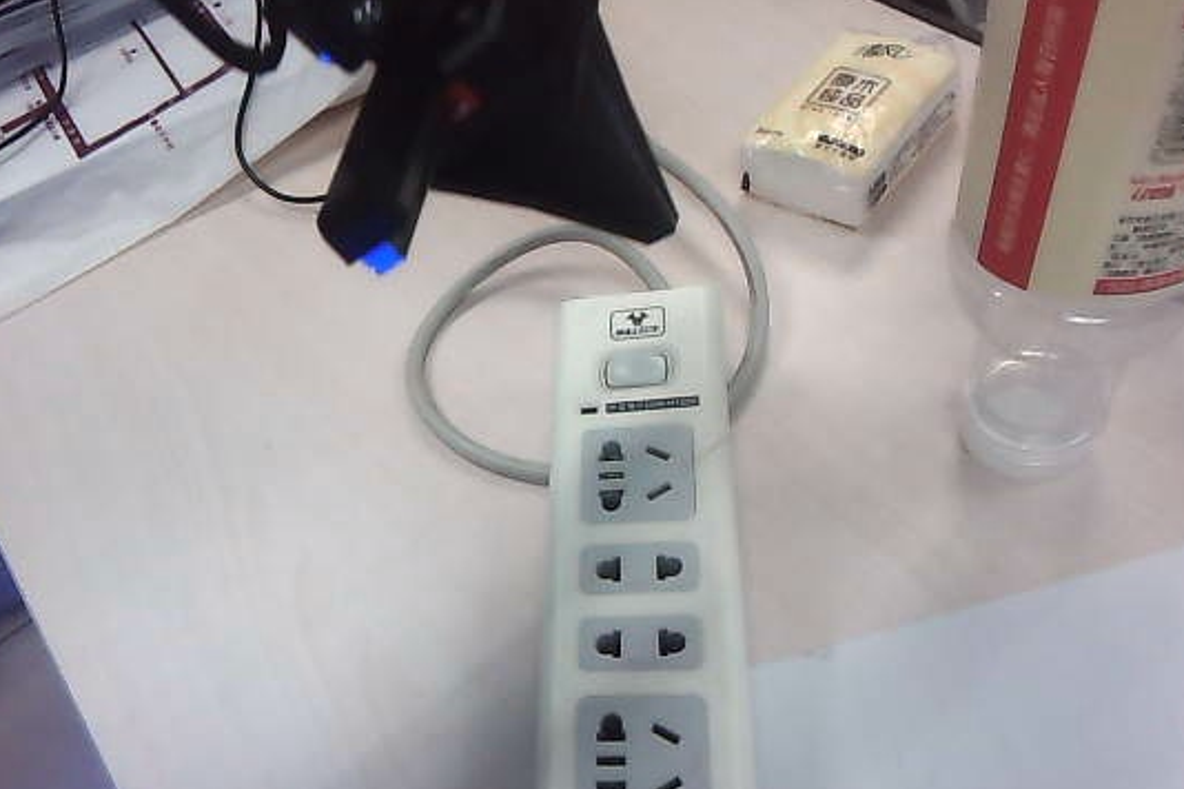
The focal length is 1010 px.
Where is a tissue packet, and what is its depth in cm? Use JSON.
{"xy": [852, 98], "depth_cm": 39.1}
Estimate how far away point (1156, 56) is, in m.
0.187
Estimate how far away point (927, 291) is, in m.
0.371
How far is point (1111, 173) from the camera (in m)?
0.210
